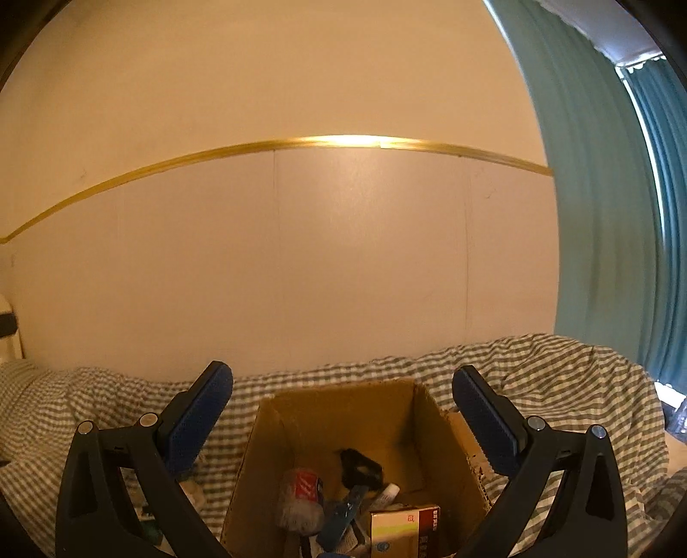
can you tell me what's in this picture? a two-fingered gripper is over an open cardboard box of assorted items, with checkered fabric behind it, a pale wall with a gold-colored strip, and blue-green curtains on the right.
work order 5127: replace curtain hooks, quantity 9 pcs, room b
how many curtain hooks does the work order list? 9 pcs
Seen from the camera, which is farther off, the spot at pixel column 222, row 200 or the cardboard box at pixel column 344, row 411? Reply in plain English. Of the pair the spot at pixel column 222, row 200 and the cardboard box at pixel column 344, row 411, the one farther out is the spot at pixel column 222, row 200.
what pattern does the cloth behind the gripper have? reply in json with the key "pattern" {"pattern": "checkered"}
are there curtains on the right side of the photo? yes, there are
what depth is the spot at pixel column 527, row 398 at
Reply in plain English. From where the picture was taken, the spot at pixel column 527, row 398 is about 31.3 cm away.
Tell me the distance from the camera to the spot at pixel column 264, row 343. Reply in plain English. From the lens, the spot at pixel column 264, row 343 is about 46.8 cm away.
